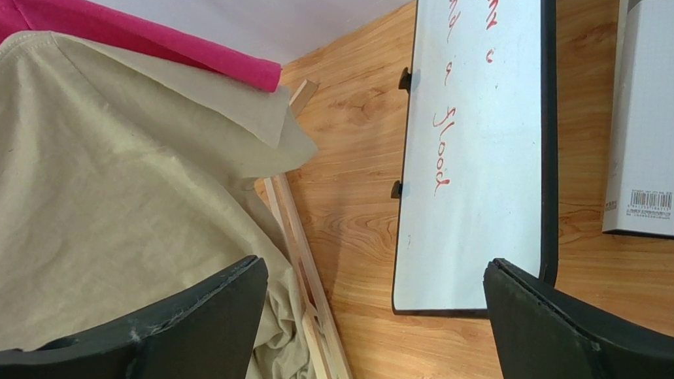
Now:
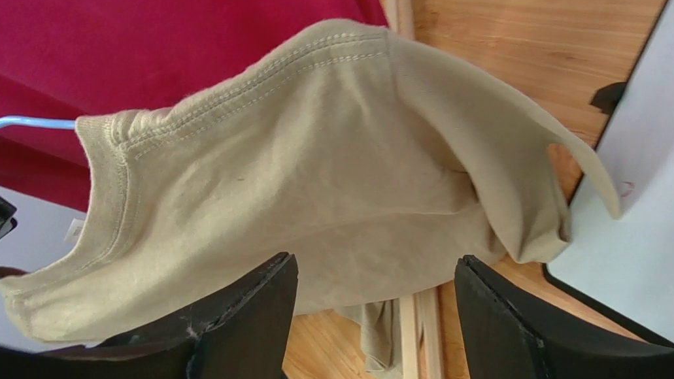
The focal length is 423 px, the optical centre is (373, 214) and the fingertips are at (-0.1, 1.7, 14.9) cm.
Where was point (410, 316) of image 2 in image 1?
[321, 369]
